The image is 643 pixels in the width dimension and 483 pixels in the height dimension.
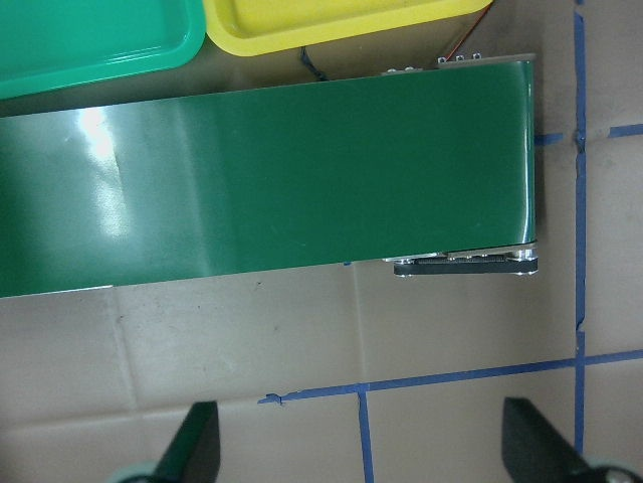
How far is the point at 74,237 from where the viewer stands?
38.5cm

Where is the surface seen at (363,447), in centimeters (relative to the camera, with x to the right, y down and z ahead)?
(4.0, 23.2, 51.6)

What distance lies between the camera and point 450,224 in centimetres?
39.4

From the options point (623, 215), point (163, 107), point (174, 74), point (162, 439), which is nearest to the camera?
point (163, 107)

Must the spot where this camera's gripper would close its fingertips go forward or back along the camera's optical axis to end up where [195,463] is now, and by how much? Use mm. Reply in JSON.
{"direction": "back", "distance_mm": 40}

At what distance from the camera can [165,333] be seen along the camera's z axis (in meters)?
0.482

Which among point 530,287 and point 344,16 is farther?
point 530,287

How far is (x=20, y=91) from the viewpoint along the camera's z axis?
40.5 centimetres

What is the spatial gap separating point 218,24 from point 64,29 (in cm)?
14.6

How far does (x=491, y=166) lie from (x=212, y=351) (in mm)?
329

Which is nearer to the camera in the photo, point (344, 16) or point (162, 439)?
point (344, 16)

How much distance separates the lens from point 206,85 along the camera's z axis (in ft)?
1.419

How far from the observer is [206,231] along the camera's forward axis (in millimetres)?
389

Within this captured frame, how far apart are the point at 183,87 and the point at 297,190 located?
15.7cm

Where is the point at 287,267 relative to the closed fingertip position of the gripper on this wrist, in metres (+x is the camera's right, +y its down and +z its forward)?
(-0.045, -0.035, 0.236)

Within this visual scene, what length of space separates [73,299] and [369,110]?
34.9cm

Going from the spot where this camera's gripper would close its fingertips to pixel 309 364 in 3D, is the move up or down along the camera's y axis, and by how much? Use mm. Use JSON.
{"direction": "down", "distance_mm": 74}

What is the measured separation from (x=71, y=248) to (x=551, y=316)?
0.467 meters

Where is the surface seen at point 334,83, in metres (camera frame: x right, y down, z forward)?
(0.005, -0.122, 0.367)

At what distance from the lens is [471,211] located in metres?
0.392

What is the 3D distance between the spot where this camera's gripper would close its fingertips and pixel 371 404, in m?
0.368

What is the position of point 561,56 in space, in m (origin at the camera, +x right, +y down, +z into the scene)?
(0.219, -0.170, 0.434)

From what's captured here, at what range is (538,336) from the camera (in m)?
0.494

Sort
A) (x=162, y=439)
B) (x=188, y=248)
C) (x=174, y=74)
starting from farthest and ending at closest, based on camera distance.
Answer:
(x=162, y=439)
(x=174, y=74)
(x=188, y=248)

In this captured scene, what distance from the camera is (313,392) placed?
50.1 cm

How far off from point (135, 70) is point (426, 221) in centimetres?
28.2

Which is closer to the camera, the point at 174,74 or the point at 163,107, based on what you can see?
the point at 163,107
